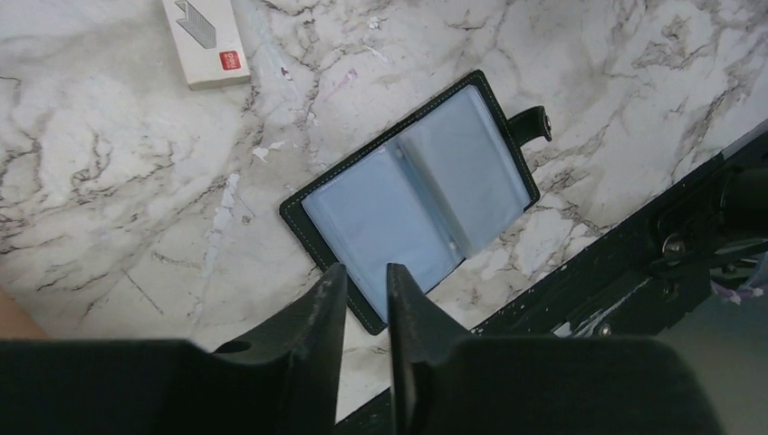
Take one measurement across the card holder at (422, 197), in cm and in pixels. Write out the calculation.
True span: about 9.9 cm
Opposite edges: (387, 130), (478, 251)
Apparent span = sqrt((478 - 387)^2 + (251 - 130)^2) = 151 px
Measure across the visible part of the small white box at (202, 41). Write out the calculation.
True span: about 2.9 cm
Opposite edges: (177, 48), (237, 32)
Apparent span = sqrt((237 - 177)^2 + (48 - 32)^2) = 62 px
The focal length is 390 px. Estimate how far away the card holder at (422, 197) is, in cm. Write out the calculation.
Distance = focal length * true span / apparent span = 390 * 9.9 / 151 = 25.6 cm
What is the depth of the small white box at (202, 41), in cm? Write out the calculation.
Distance = focal length * true span / apparent span = 390 * 2.9 / 62 = 18.2 cm
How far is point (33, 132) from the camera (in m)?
0.18
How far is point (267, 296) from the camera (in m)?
0.23
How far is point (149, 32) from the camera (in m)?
0.19
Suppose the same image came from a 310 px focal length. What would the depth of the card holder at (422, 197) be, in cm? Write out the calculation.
Distance = focal length * true span / apparent span = 310 * 9.9 / 151 = 20.3 cm
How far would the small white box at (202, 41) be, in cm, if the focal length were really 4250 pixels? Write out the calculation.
Distance = focal length * true span / apparent span = 4250 * 2.9 / 62 = 198.8 cm
